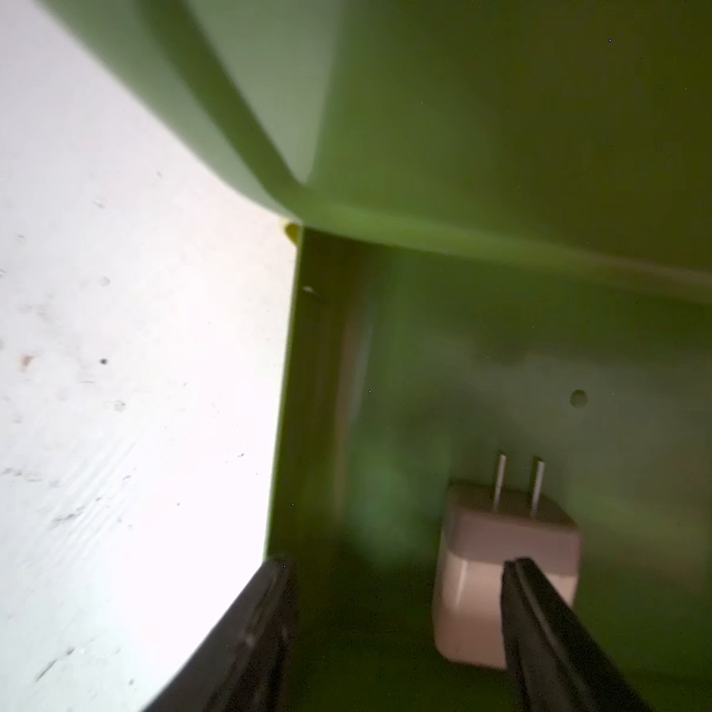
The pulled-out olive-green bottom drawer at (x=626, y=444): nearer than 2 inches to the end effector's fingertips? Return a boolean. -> False
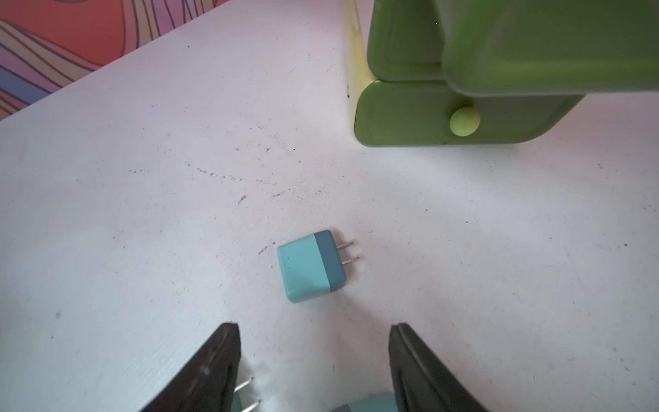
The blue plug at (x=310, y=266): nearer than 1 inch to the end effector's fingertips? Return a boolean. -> False
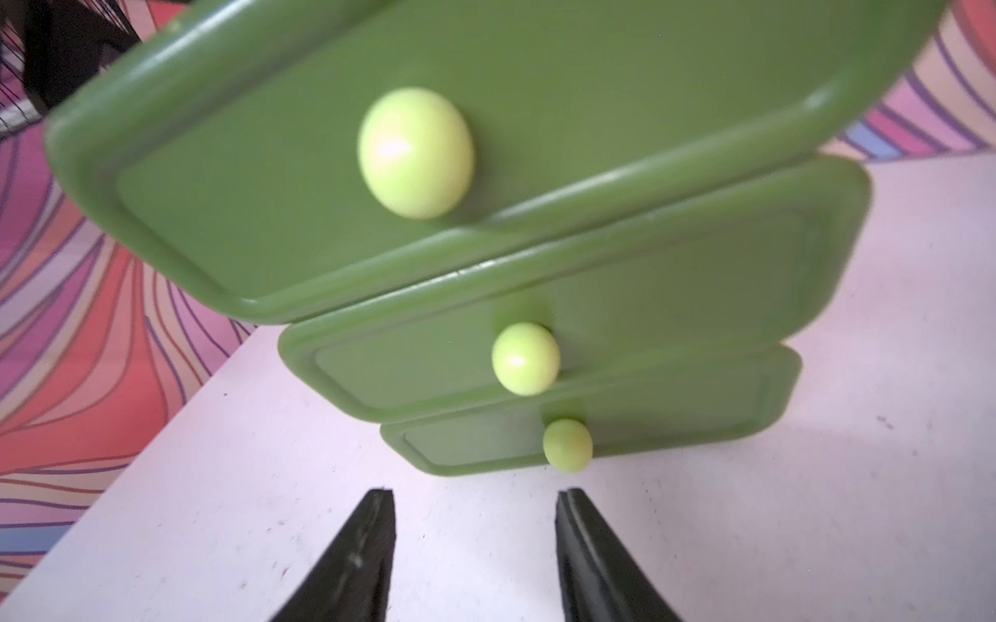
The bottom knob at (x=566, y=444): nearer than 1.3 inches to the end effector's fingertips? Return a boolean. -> False
